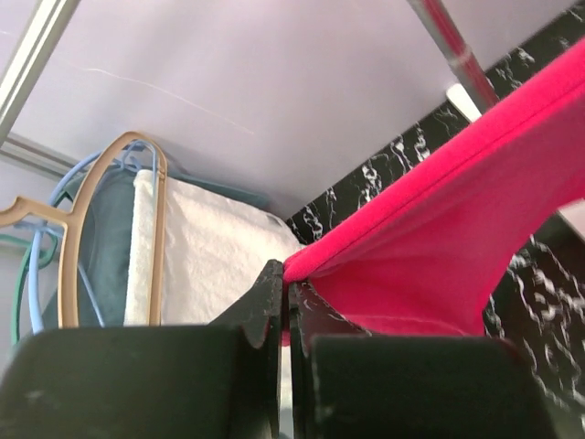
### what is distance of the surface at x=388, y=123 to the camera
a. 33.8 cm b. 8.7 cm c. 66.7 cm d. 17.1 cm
c

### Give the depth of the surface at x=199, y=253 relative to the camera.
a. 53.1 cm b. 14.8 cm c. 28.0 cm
a

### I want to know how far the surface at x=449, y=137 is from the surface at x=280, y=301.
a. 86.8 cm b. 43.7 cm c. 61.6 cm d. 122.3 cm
c

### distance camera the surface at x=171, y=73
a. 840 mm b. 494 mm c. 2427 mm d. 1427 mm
b

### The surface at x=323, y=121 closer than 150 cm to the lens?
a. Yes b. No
a

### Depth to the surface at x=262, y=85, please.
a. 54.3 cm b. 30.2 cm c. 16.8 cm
a

